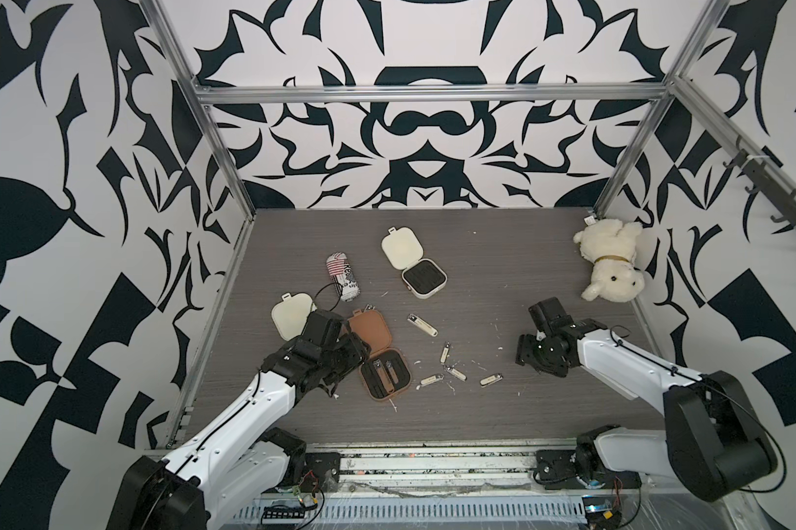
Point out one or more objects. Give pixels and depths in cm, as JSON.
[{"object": "brown nail kit case", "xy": [385, 375], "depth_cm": 86.7}, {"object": "brown nail clipper", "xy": [377, 364], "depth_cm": 88.2}, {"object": "small cream clipper", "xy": [433, 378], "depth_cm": 87.8}, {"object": "silver cream nail clipper", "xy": [422, 324], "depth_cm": 96.4}, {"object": "small cream clipper", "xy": [490, 379], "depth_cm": 87.1}, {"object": "white teddy bear plush", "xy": [608, 244], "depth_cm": 103.0}]
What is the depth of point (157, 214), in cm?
83.3
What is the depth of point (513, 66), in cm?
91.2
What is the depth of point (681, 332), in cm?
91.6
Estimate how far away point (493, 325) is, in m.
0.970
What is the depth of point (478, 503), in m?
0.726
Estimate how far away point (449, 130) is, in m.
1.053
